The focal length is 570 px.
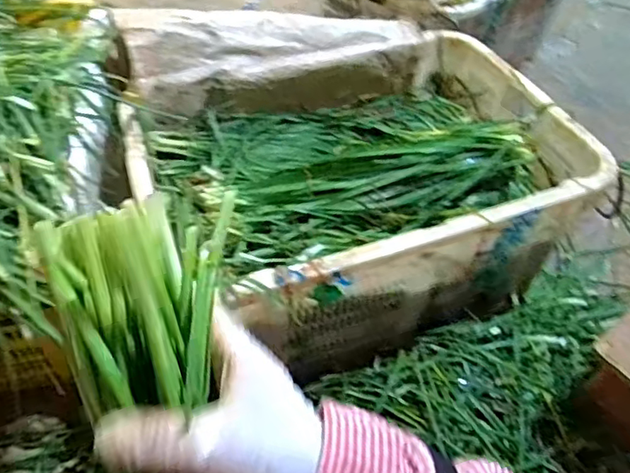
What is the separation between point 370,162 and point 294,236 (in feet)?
0.598

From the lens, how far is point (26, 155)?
72.1cm

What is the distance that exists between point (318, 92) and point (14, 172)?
22.59 inches

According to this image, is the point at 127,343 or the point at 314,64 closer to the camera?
the point at 127,343

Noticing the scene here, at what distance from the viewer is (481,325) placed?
92.5 cm

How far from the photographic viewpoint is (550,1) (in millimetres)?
1384

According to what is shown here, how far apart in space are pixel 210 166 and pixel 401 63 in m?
0.428

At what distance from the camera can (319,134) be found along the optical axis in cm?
102.9

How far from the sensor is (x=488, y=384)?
0.876m

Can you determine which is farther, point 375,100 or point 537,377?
point 375,100

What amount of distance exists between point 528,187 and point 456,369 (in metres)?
0.336

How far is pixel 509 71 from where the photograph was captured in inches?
38.82

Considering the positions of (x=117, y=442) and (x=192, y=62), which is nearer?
(x=117, y=442)

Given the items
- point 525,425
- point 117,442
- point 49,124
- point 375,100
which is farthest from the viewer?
point 375,100

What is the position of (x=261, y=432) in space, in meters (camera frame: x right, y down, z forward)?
(-0.024, 0.088, 0.272)

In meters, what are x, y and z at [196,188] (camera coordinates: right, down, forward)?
(-0.181, -0.077, 0.872)

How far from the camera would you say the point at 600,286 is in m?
1.178

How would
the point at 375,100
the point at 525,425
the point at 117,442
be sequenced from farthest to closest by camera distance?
1. the point at 375,100
2. the point at 525,425
3. the point at 117,442

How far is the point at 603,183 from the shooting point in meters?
0.793

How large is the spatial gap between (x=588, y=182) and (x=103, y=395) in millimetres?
750

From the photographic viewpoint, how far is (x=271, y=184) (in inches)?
34.43

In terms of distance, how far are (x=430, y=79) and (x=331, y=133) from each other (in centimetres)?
27.1

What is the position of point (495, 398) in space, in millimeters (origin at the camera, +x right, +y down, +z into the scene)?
(271, 238, 871)
